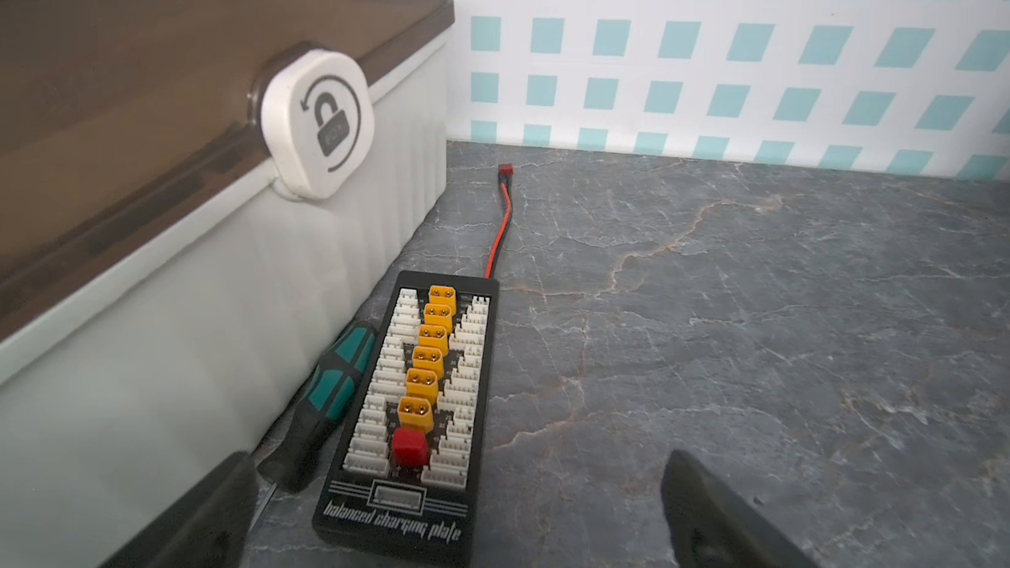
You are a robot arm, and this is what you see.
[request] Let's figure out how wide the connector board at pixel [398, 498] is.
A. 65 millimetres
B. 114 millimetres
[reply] A.
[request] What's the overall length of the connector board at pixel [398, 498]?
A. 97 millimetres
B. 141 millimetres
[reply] B.
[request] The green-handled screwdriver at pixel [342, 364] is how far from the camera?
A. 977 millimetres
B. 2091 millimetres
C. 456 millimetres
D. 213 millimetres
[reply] D.
